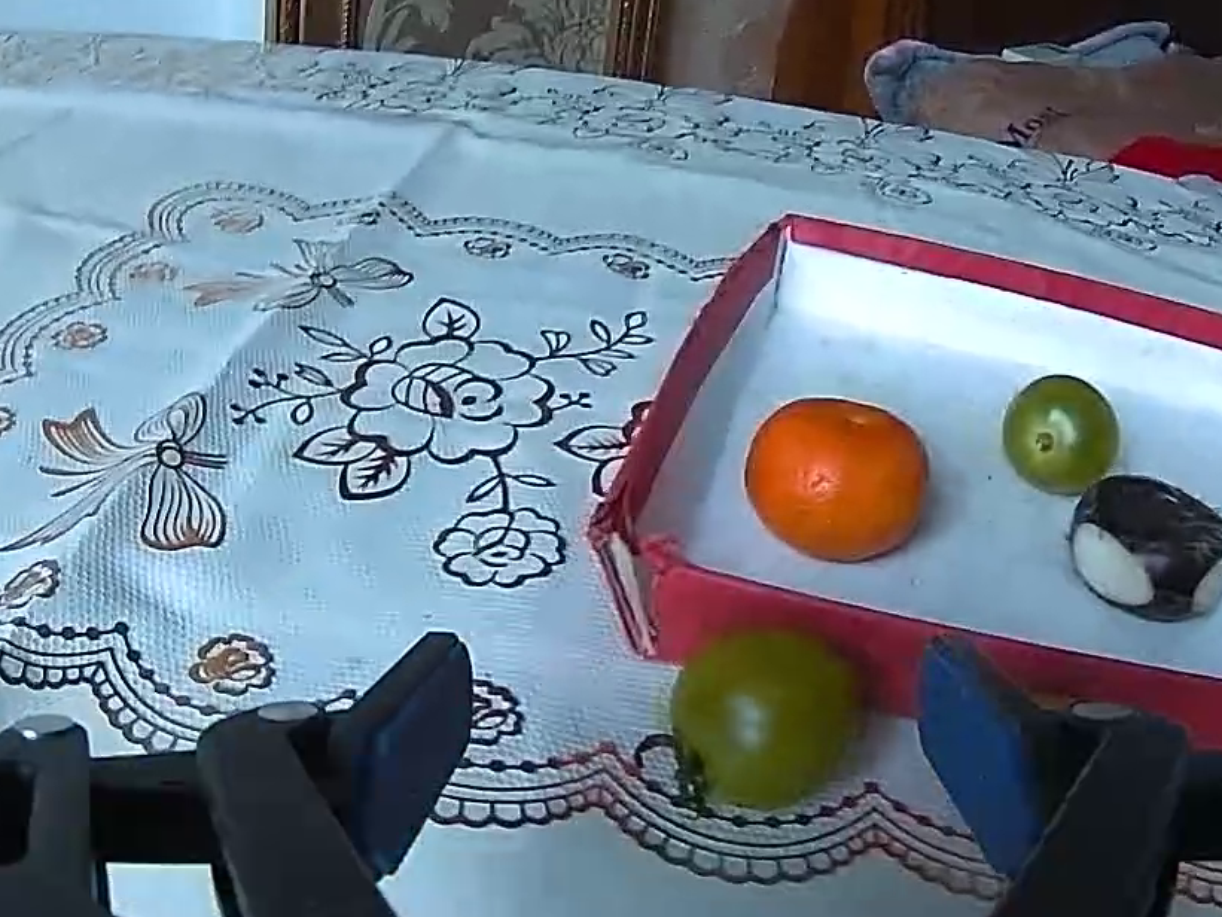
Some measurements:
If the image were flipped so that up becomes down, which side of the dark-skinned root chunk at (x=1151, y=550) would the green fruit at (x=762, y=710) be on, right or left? Left
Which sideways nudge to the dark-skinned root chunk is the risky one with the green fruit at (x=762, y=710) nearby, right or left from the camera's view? Left
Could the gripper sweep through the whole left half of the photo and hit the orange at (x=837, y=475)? No
